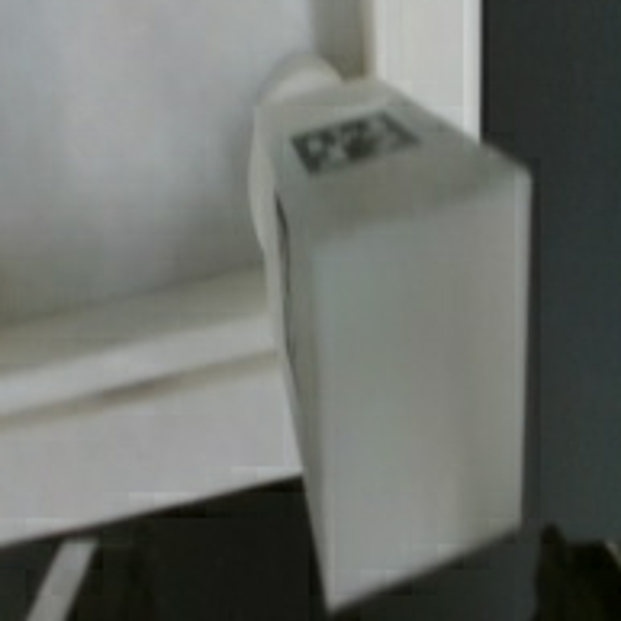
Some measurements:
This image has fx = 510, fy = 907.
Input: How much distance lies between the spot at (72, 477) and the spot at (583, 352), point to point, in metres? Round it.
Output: 0.17 m
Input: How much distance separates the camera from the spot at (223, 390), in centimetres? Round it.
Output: 15 cm
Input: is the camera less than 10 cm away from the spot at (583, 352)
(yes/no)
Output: no
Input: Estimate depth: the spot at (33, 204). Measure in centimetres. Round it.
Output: 16 cm
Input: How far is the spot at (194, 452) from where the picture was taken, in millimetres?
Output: 151 mm
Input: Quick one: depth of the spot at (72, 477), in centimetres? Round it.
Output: 15 cm
